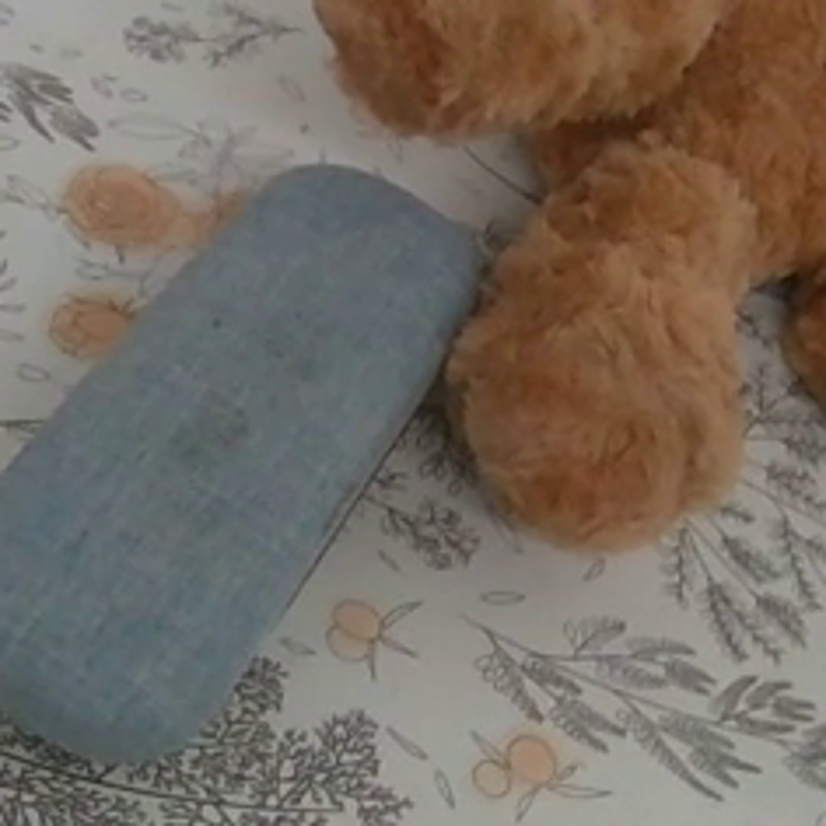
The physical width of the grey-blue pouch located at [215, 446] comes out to 6.0 centimetres.
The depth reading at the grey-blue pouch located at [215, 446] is 27.7 centimetres.
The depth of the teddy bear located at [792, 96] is 35.0 centimetres.
